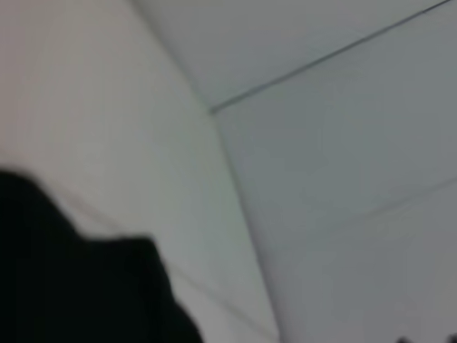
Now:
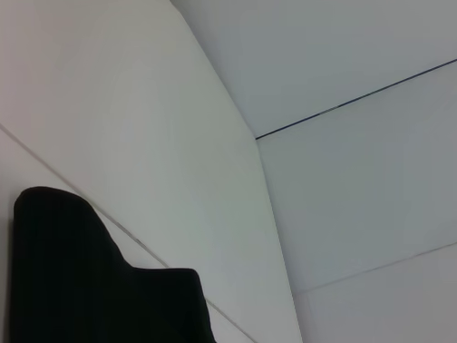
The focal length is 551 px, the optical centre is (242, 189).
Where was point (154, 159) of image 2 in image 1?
[107, 136]
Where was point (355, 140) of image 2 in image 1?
[307, 104]
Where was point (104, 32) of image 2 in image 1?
[45, 12]
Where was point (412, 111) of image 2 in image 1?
[359, 72]
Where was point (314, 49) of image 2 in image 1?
[260, 17]
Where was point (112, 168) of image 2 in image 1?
[65, 147]
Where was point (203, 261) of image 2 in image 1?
[165, 232]
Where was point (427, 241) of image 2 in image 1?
[381, 197]
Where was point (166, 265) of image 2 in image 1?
[127, 238]
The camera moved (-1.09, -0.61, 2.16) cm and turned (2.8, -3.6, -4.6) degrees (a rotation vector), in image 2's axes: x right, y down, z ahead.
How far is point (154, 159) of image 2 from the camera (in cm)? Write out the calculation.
Match in image 1: (107, 136)
Lens distortion: small
With the camera's turn undone = (107, 136) rotated by (-2.8, 3.6, 4.6) degrees = (147, 154)
Shift in x = 147 - 154 = -7 px, too small to triangulate
Depth by eye ≈ 60.0 cm
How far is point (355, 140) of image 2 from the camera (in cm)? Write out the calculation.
Match in image 1: (307, 104)
Lens distortion: small
With the camera's turn undone = (307, 104) rotated by (-2.8, 3.6, 4.6) degrees = (347, 138)
Shift in x = 347 - 355 = -8 px, too small to triangulate
Depth by eye ≈ 113.4 cm
